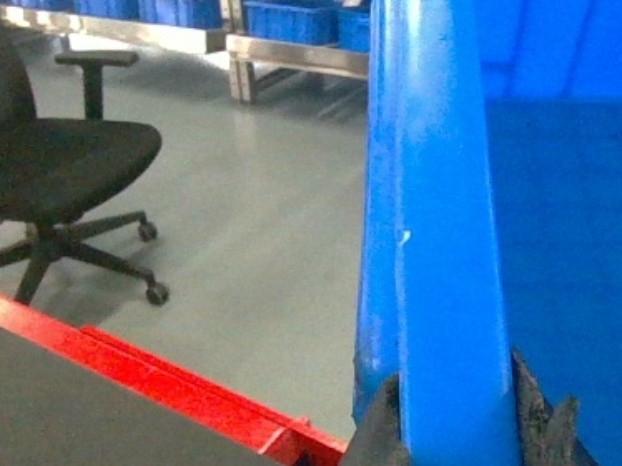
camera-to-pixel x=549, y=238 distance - 279 millimetres
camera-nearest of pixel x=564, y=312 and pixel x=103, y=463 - pixel x=564, y=312
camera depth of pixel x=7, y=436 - 511 millimetres
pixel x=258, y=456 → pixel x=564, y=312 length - 273 millimetres
